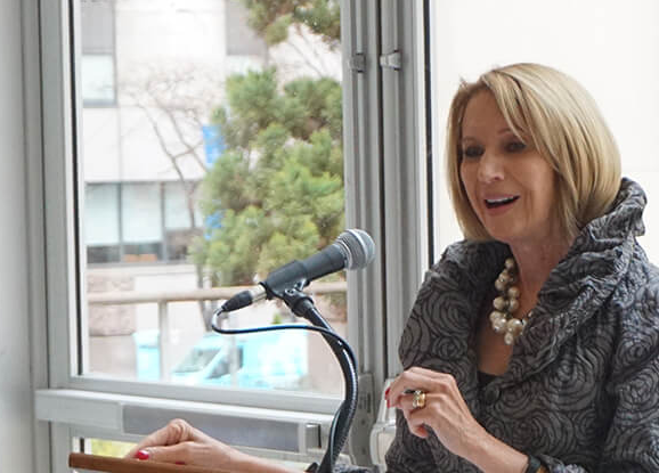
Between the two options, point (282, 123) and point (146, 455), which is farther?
point (282, 123)

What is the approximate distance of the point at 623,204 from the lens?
250cm

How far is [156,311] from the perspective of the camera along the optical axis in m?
4.02

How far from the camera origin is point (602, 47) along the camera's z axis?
118 inches

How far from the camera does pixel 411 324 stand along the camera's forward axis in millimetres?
2657

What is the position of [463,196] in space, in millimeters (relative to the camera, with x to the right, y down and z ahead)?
(186, -55, 2627)

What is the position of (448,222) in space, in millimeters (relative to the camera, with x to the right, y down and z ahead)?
(206, -23, 3278)

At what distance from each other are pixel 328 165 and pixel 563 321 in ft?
3.81

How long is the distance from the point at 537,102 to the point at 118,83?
5.66 ft

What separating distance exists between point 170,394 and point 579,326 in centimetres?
167

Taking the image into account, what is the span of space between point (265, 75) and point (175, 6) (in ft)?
1.12

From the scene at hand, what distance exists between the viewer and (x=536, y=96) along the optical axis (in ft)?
8.27

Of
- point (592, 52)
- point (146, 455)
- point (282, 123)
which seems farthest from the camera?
point (282, 123)

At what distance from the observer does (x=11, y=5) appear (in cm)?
420

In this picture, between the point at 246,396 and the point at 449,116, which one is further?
the point at 246,396

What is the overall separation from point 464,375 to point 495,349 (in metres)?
0.06

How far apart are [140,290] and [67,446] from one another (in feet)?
1.33

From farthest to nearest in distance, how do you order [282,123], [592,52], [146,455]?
[282,123] → [592,52] → [146,455]

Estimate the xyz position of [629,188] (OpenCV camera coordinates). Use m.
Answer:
(0.40, -0.06, 2.54)

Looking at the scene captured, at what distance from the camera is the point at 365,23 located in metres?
3.37

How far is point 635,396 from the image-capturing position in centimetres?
239

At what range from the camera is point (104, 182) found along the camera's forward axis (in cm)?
411
